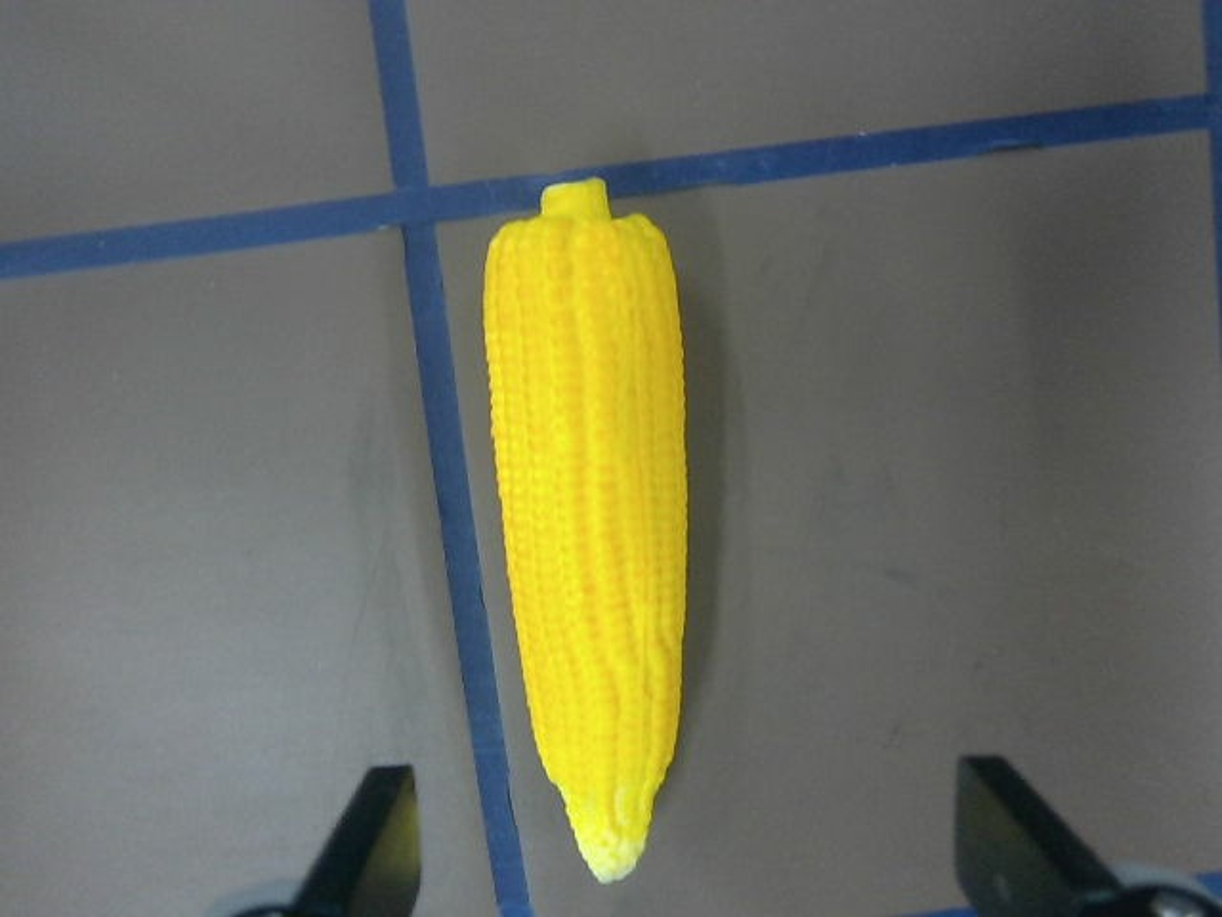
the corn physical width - 47 mm
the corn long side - 184 mm
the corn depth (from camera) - 208 mm
